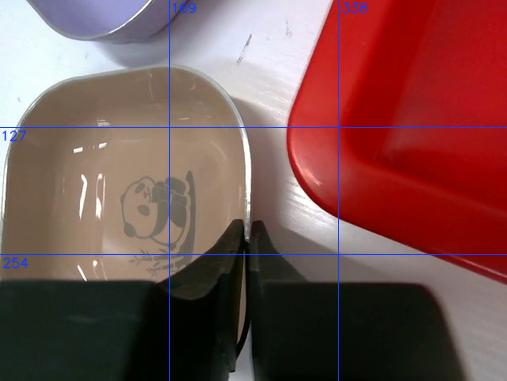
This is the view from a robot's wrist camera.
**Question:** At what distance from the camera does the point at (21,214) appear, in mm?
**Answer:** around 169 millimetres

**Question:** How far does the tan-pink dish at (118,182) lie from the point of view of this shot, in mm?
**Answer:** around 174 millimetres

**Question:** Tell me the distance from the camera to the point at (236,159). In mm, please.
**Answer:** around 151 millimetres

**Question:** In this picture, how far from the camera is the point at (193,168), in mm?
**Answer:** around 160 millimetres

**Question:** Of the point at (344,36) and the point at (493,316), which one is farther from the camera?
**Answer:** the point at (493,316)

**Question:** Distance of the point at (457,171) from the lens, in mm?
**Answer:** around 120 millimetres

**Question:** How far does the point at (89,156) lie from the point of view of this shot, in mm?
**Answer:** around 180 millimetres

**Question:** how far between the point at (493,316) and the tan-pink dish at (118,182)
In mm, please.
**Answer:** around 185 millimetres

